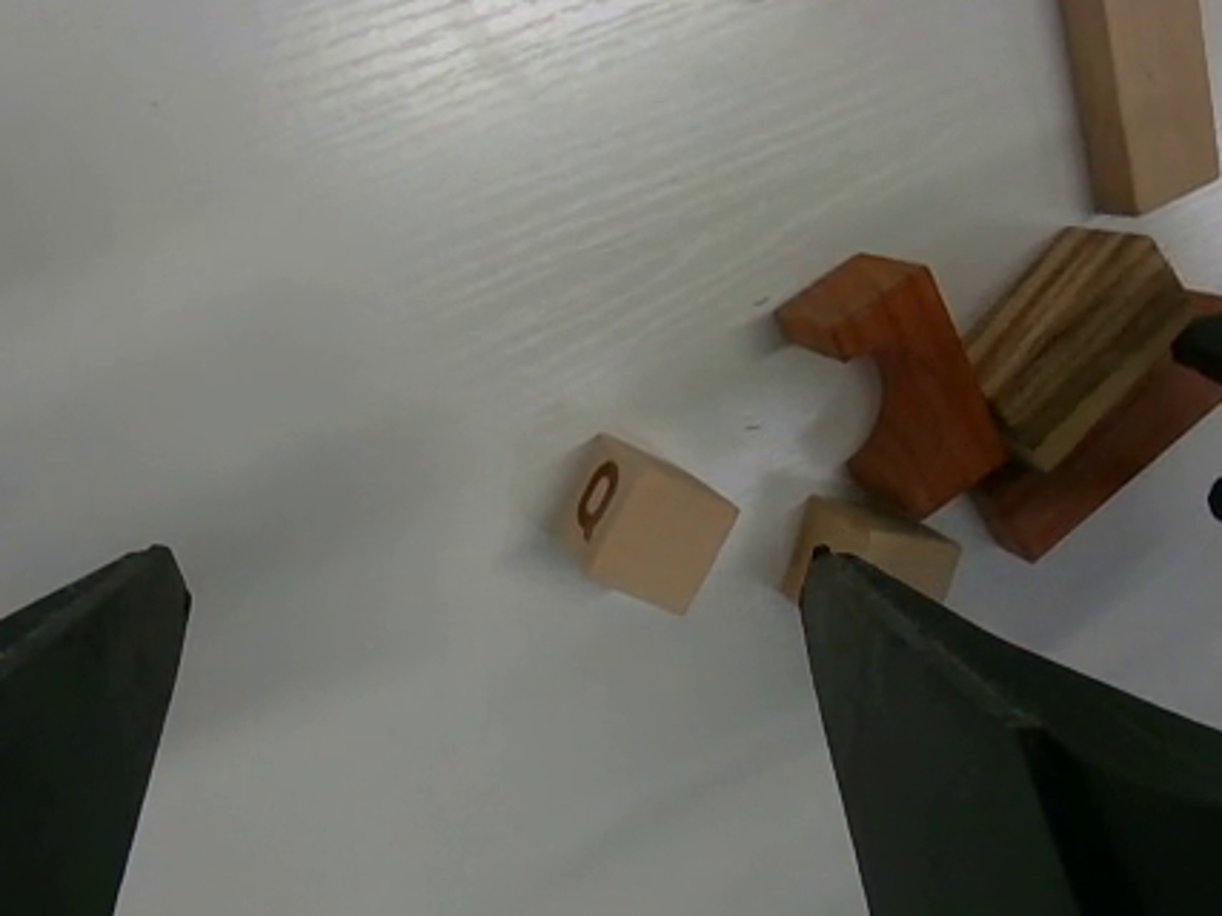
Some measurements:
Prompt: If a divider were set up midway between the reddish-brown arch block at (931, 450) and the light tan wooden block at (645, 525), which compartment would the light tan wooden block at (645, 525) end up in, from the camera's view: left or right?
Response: Left.

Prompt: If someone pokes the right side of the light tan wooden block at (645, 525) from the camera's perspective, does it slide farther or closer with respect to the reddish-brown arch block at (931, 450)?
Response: Farther.

